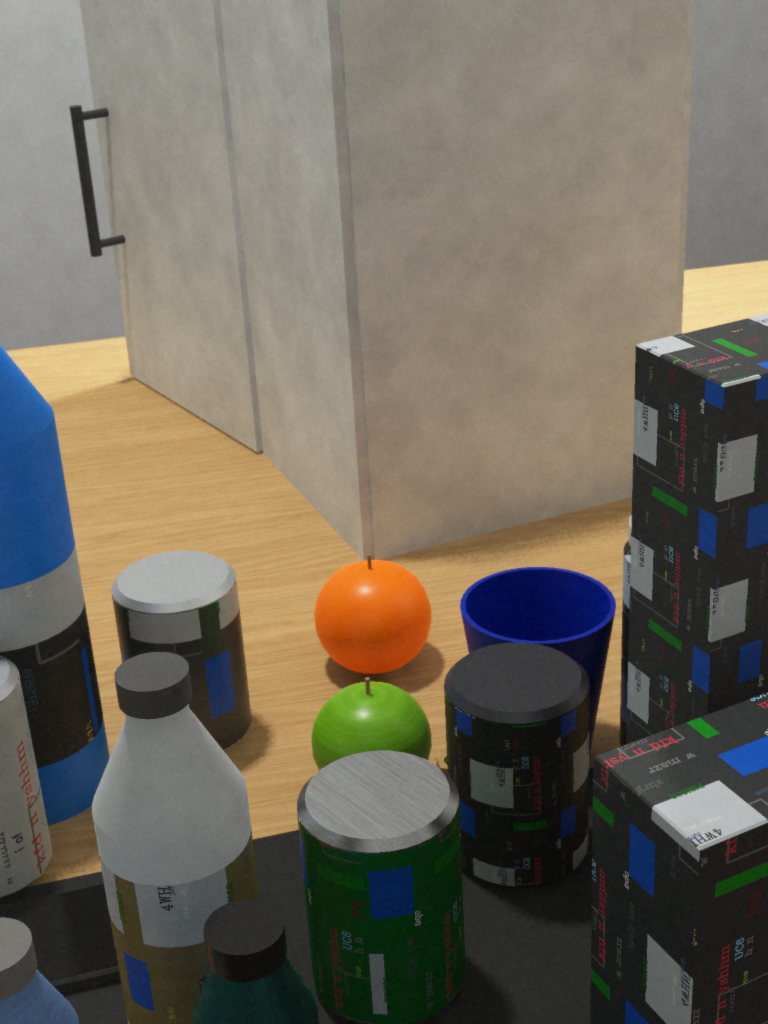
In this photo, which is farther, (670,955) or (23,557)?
(23,557)

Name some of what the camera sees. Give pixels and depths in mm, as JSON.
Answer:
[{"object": "can", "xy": [383, 886], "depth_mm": 644}]

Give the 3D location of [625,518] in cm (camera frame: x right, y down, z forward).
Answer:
(19.0, 0.5, 115.4)

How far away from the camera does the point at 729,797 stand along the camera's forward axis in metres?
0.49

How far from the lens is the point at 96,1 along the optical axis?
1312 millimetres

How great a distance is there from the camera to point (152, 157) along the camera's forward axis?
4.293ft

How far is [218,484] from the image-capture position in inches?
49.33

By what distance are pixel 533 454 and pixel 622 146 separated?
238 millimetres

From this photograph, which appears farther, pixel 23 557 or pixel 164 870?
pixel 23 557

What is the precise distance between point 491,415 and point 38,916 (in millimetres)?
516

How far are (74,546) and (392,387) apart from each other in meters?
0.32

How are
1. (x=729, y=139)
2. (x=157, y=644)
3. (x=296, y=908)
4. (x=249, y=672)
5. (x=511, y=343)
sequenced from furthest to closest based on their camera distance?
1. (x=729, y=139)
2. (x=511, y=343)
3. (x=249, y=672)
4. (x=157, y=644)
5. (x=296, y=908)

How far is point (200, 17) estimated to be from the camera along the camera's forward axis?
1161mm

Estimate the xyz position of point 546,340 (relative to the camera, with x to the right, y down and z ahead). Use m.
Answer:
(0.121, -0.128, 1.097)

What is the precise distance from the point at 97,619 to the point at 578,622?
1.209ft

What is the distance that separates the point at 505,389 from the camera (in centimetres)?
110.0

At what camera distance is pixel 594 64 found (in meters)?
1.02

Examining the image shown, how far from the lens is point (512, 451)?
1124 millimetres
